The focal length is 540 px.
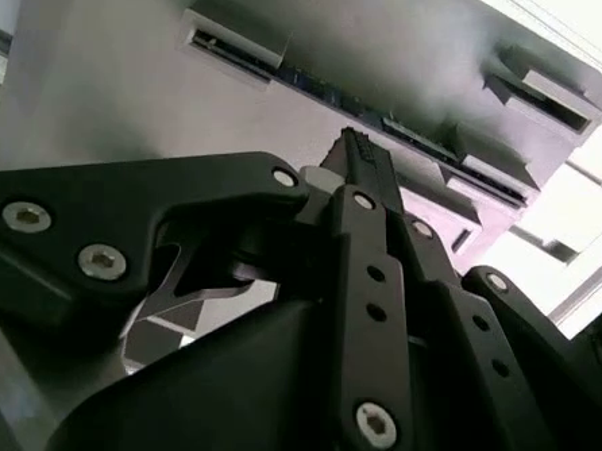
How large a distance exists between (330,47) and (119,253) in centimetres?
14.3

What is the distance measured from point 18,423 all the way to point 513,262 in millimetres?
230

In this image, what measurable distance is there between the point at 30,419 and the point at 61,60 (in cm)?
17.3

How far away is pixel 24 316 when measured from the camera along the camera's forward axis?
0.244 ft

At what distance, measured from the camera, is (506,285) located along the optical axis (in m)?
0.125

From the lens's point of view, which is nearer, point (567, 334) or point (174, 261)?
point (174, 261)

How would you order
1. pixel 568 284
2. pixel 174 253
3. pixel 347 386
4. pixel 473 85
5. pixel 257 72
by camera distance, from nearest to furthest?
pixel 347 386, pixel 174 253, pixel 257 72, pixel 473 85, pixel 568 284

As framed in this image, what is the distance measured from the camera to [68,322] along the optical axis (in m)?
0.072

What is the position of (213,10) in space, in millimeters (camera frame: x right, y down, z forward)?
(-30, -75, 182)

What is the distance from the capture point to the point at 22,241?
73mm

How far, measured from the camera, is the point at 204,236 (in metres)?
0.108

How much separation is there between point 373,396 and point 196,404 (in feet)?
0.074

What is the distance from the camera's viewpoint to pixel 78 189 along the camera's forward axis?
0.087 metres

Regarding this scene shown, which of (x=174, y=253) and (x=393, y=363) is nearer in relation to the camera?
(x=393, y=363)

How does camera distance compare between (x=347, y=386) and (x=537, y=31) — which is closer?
(x=347, y=386)

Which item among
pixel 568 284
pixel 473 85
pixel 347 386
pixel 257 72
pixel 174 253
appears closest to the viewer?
pixel 347 386

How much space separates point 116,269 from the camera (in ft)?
0.251

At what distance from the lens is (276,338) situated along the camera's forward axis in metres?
0.082

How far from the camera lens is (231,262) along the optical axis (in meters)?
0.114

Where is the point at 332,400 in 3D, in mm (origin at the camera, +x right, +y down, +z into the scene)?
(4, 22, 68)

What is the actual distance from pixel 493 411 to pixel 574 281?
0.212 meters

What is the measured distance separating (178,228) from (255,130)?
0.125 m

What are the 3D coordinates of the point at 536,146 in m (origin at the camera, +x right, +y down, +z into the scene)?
(0.097, -0.032, 0.214)
